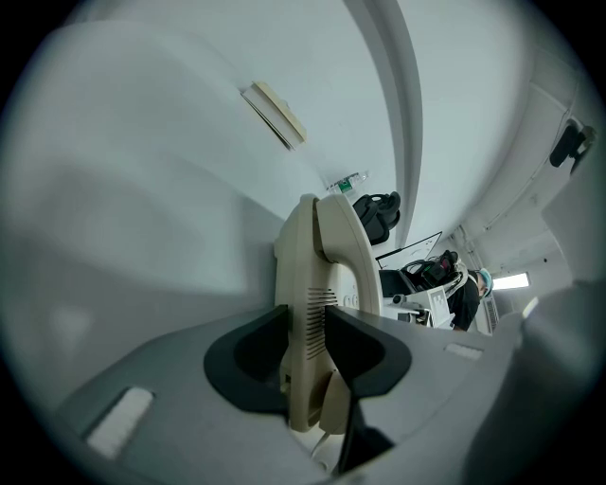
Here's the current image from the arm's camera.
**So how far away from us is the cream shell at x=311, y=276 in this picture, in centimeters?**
about 10.5 centimeters

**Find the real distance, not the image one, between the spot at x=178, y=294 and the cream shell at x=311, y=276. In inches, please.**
about 3.7 inches

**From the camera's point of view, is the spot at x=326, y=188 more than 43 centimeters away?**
yes

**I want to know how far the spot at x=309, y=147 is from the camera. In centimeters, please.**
about 77.4 centimeters

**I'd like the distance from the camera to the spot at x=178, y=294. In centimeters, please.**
about 7.1 centimeters

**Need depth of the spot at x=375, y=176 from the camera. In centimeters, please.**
about 109.0 centimeters

